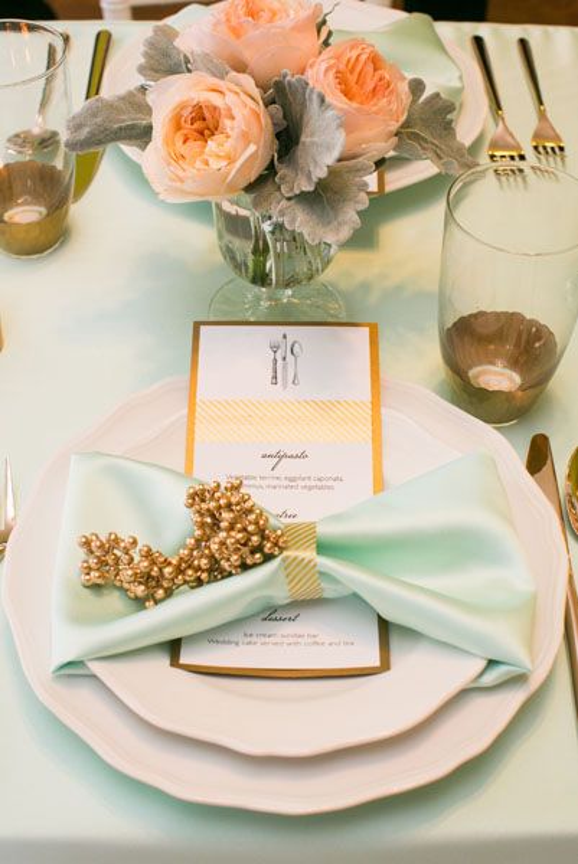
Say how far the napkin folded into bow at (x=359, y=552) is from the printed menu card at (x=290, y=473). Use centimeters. about 8.2 cm
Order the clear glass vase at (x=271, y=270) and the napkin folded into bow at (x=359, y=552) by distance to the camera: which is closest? the napkin folded into bow
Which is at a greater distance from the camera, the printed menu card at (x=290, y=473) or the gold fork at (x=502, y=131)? the gold fork
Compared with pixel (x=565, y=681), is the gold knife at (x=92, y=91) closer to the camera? no
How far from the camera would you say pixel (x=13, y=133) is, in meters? about 1.023 m
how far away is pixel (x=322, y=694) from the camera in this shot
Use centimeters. about 81.1 cm
